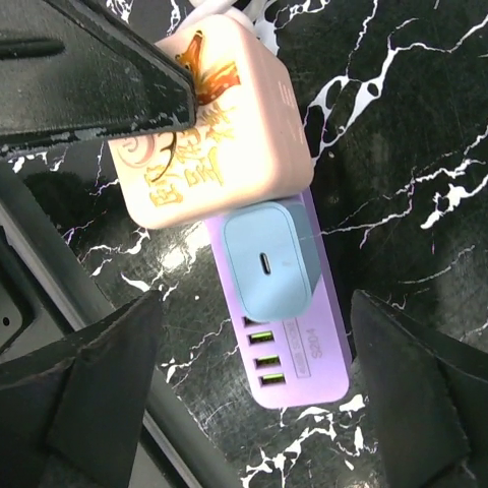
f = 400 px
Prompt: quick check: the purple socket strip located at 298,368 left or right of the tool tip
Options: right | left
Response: right

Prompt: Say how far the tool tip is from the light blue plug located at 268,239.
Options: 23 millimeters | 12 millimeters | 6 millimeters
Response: 23 millimeters

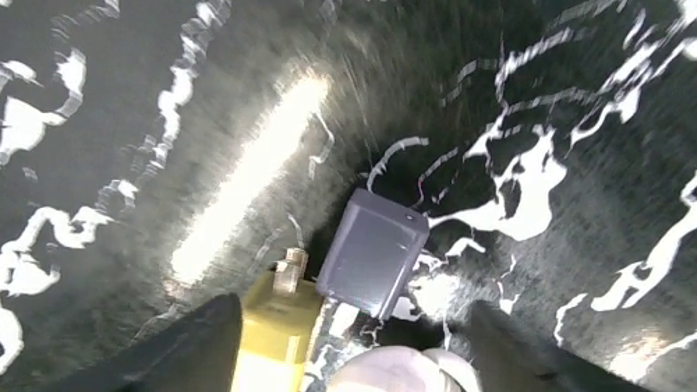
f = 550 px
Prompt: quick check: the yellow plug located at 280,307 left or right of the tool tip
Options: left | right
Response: left

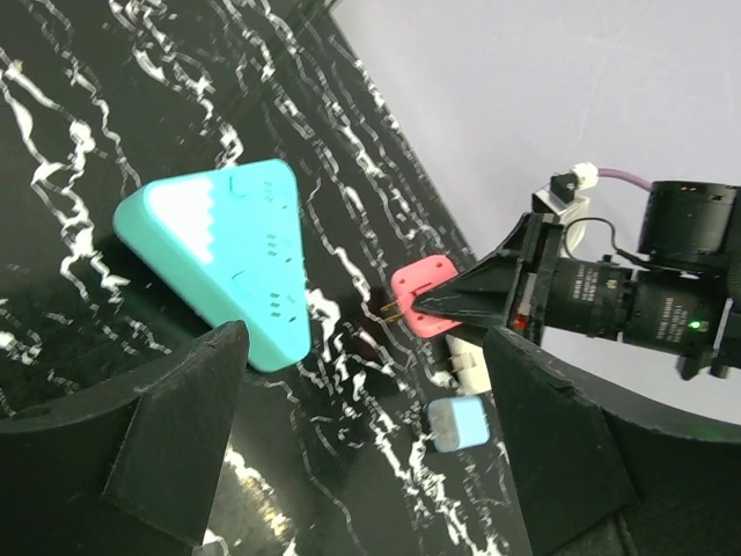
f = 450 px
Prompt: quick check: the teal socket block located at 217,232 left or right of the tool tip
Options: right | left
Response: left

